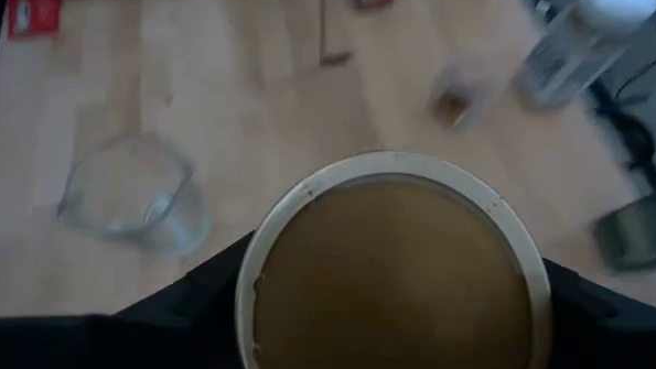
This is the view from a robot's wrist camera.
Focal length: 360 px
The camera's distance to the tan-lidded jar at (393, 273) comes out to 7 centimetres.
The range from the camera to the spot at pixel (451, 90) is 27 centimetres.
Measured from the camera, the spot at pixel (53, 11) is 56 centimetres away.
Between the spot at pixel (178, 263) and the spot at pixel (283, 365), the one lying at greater depth is the spot at pixel (178, 263).
The spot at pixel (443, 91) sits 28 centimetres from the camera.
